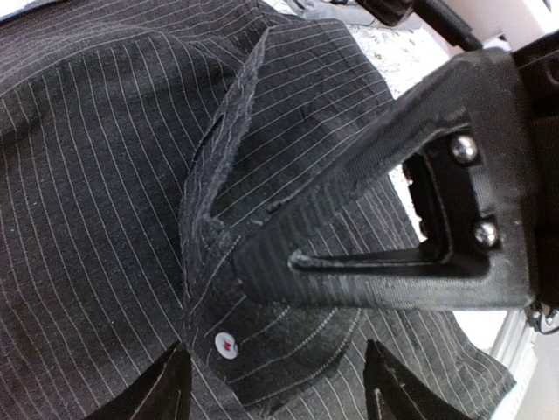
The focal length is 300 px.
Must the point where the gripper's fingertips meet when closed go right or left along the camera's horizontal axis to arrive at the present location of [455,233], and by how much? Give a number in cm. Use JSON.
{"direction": "right", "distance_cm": 4.8}

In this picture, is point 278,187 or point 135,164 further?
point 278,187

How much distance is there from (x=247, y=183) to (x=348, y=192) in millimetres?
151

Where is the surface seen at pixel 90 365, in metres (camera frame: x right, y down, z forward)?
(-0.113, 0.096, 0.138)

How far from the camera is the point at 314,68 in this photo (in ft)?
0.85

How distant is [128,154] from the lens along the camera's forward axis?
0.616 feet

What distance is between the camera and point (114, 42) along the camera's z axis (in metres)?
0.18

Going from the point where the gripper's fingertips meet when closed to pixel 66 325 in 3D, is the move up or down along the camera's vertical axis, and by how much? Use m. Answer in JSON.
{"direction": "down", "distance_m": 0.021}

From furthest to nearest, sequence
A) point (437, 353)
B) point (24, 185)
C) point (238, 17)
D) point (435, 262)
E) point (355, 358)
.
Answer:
point (238, 17) > point (437, 353) > point (355, 358) > point (24, 185) > point (435, 262)

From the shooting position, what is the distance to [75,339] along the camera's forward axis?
14.0 cm

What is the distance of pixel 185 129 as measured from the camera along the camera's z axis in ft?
0.68

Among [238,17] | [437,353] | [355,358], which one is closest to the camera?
[355,358]

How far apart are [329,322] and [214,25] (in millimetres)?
277

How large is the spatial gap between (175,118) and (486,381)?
38.5 cm

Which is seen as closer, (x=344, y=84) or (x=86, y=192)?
(x=86, y=192)

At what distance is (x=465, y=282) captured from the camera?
2.41 inches

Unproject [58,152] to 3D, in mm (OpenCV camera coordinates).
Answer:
(-154, -38, 169)

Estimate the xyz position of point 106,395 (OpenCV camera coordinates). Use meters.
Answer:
(-0.104, 0.116, 0.136)

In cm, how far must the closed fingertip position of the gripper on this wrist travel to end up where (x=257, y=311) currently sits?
2.0

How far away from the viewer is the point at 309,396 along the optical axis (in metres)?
0.18

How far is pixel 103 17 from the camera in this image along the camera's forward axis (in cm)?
20.2

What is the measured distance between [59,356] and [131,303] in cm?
6.1

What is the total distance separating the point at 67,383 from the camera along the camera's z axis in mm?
128

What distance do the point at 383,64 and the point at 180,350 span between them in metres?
0.39

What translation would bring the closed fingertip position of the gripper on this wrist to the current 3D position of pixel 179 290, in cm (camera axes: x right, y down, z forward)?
(-6.1, 0.1, 8.0)

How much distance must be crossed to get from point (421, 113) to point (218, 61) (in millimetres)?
212

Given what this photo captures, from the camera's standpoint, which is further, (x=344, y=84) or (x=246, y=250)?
(x=344, y=84)
